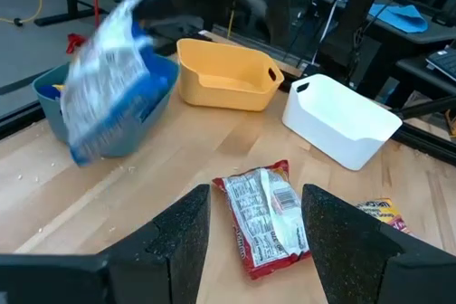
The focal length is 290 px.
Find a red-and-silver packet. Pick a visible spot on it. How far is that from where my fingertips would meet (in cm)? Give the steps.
Where the fingertips would meet: at (255, 195), depth: about 11.0 cm
Red-and-silver packet: at (266, 218), depth: about 35.8 cm
Forward = object depth - fingertip depth = 35.8 - 11.0 = 24.8 cm
Right of the fingertips: about 3.7 cm
Down from the fingertips: about 7.1 cm
Total distance = sqrt(forward^2 + right^2 + down^2) = sqrt(24.8^2 + 3.7^2 + 7.1^2) = 26.1 cm
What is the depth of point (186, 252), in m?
0.072
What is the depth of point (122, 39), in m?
0.242
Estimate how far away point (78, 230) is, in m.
0.329
